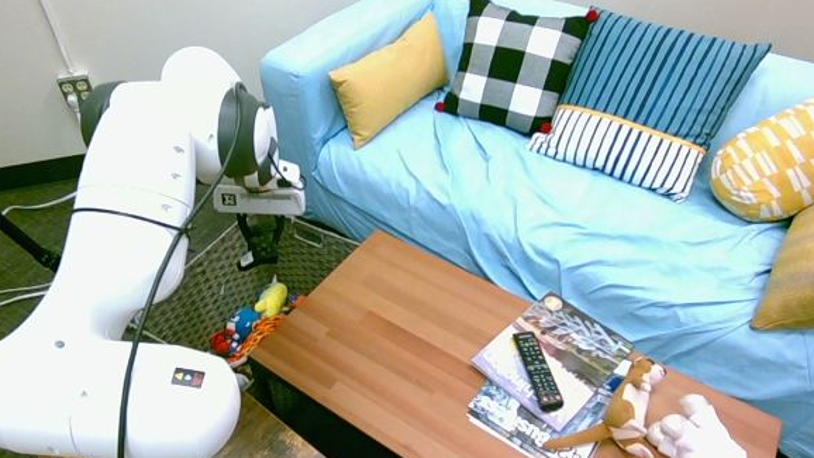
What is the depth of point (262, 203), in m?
1.21
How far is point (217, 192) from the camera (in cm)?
118.9
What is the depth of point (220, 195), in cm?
119.4
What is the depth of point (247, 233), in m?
1.27
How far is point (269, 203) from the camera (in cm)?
120.9
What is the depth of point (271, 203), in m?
1.21
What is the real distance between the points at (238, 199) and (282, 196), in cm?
9.5
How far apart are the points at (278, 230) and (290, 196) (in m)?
0.10
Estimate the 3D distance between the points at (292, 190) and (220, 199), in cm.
16.1
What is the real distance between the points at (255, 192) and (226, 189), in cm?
6.6
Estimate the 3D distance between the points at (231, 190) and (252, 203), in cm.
5.3
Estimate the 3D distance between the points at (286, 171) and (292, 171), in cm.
1.4
